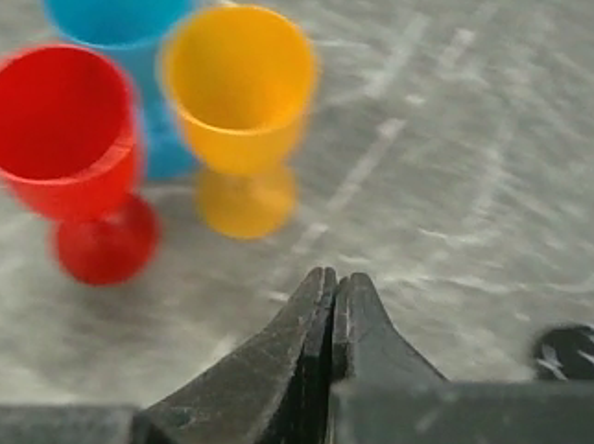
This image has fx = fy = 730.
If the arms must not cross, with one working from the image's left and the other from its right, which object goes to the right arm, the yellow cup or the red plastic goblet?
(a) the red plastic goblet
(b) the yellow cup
b
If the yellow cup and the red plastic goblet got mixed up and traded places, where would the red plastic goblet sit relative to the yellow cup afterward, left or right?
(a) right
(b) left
a
